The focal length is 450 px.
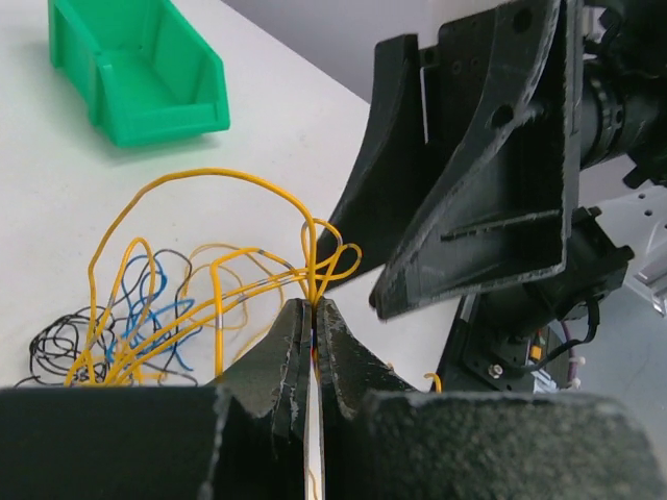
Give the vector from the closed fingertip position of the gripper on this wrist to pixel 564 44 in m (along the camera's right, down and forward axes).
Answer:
(0.086, -0.091, 0.010)

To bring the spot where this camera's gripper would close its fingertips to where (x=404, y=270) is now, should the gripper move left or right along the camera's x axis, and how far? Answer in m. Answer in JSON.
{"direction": "right", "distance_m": 0.031}

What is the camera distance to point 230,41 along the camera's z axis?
64.0 centimetres

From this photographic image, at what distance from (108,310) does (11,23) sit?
37.0 cm

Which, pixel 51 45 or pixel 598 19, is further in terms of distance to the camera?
pixel 51 45

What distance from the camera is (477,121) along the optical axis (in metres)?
0.164

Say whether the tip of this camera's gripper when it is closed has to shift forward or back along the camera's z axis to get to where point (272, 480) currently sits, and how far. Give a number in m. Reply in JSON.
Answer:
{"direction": "back", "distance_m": 0.095}

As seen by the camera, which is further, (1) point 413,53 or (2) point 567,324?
(2) point 567,324

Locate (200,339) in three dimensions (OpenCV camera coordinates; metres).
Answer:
(-0.102, 0.068, 0.344)

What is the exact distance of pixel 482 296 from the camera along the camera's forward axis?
0.513m

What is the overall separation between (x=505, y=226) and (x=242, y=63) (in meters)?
0.539

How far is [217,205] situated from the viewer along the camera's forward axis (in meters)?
0.435

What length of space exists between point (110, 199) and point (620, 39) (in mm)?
373

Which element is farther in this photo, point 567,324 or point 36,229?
point 567,324

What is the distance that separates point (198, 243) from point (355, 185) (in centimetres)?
23.9

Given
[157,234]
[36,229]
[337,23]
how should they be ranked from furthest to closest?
[337,23]
[157,234]
[36,229]

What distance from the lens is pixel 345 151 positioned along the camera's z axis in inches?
23.17

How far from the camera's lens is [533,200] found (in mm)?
179

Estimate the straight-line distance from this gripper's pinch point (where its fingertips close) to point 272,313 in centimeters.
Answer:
24.5

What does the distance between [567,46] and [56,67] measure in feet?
1.575

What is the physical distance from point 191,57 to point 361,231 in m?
0.361

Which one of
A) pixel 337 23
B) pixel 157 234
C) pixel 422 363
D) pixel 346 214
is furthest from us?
pixel 337 23

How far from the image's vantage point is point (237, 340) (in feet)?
1.169

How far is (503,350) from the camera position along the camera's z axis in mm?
470

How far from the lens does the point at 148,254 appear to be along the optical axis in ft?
1.188

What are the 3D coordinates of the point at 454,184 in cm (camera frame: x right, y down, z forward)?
(4.3, -2.3, 16.3)

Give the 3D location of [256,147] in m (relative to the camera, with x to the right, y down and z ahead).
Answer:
(-0.088, -0.117, 0.516)
